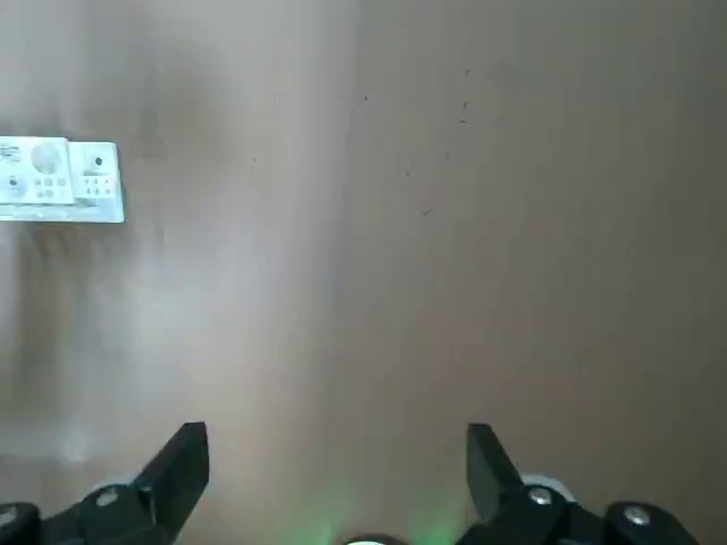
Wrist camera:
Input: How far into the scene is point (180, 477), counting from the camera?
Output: 117 mm
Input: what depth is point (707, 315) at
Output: 571 mm
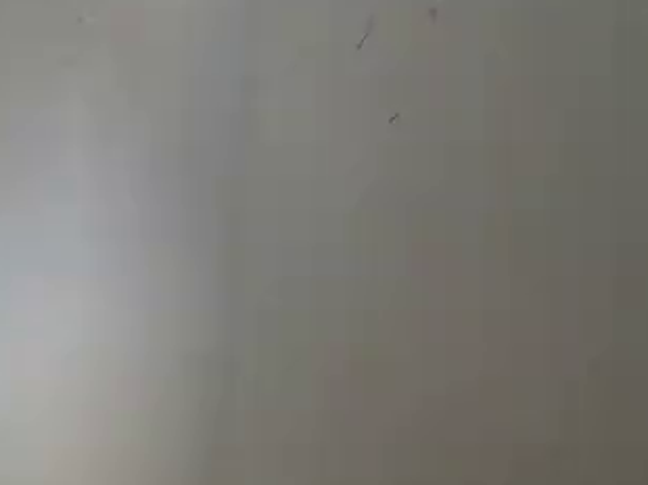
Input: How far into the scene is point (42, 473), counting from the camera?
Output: 622 mm
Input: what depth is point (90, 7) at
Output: 539 mm
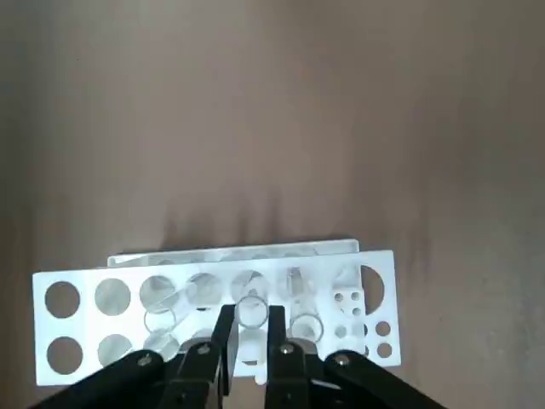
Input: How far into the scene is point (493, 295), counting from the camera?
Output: 285 mm
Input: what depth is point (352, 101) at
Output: 292 mm
